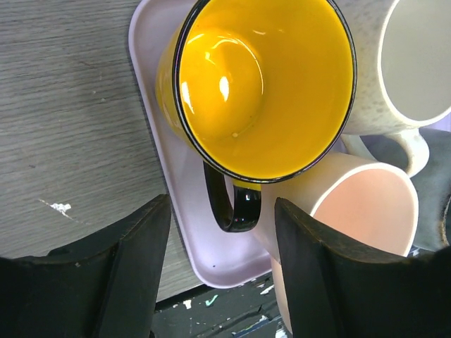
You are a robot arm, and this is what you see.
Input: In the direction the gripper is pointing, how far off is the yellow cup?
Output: About 2.9 inches
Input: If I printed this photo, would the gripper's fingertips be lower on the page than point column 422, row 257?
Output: No
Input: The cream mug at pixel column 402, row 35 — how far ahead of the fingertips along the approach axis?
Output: About 3.9 inches
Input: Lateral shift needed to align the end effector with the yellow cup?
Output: 0.9 inches to the right
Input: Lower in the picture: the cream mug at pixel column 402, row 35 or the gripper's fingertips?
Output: The gripper's fingertips
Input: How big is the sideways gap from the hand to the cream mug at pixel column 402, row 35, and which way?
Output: 4.6 inches to the right
